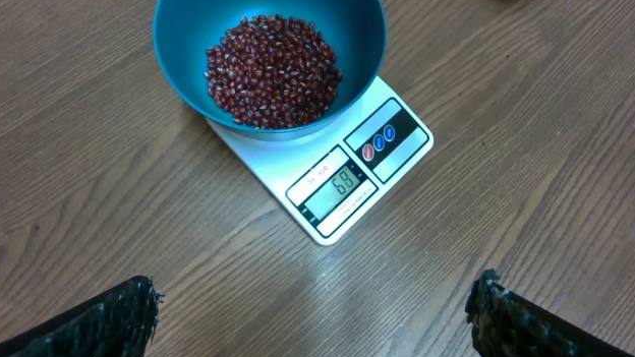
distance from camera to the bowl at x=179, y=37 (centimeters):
26
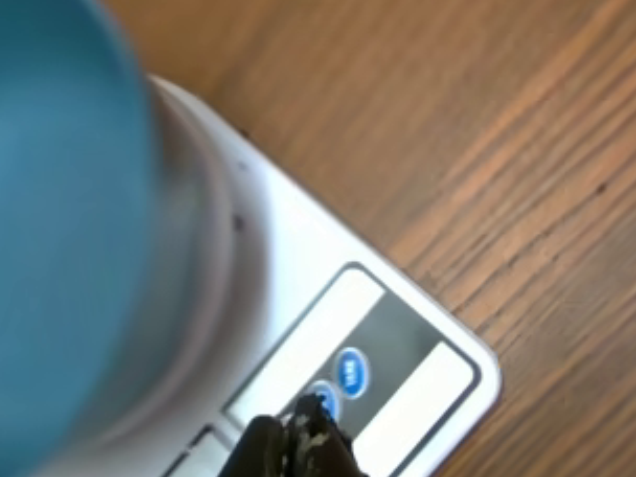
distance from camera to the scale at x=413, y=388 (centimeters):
22
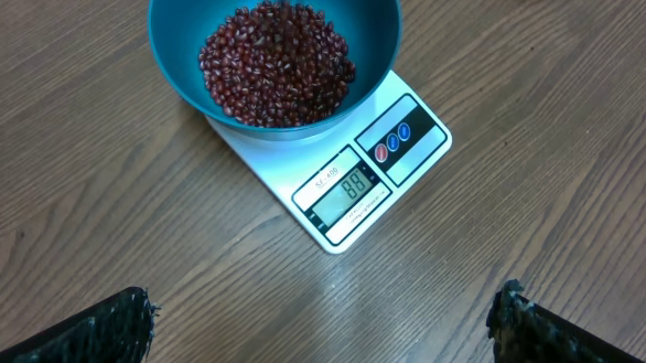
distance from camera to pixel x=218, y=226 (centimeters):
30
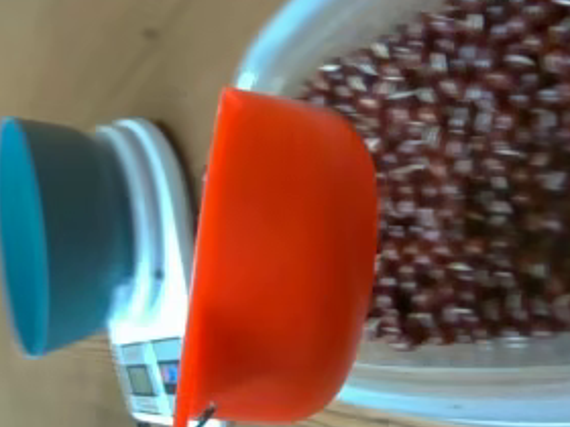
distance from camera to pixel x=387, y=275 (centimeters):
21
